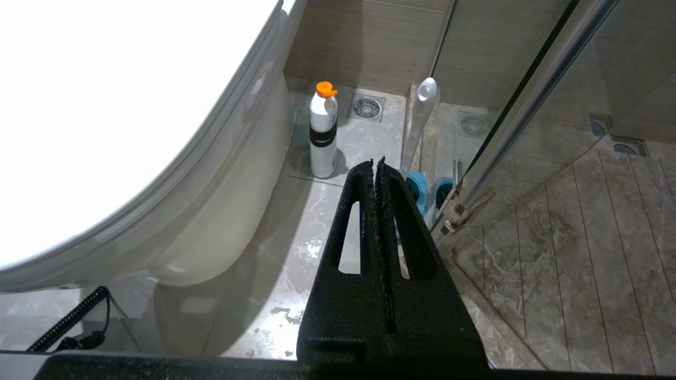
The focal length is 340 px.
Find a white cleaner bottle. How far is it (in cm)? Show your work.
Position in the image: (324, 136)
Opposite edges: (309, 129), (336, 129)
Size in pixels = 336 - 309 = 27 px
Real size ~ 5.2 cm
Distance = focal length * real size / size in pixels = 340 * 5.2 / 27 = 65.5 cm
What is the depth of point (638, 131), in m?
0.831
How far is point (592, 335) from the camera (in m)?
0.591
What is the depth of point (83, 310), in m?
0.593
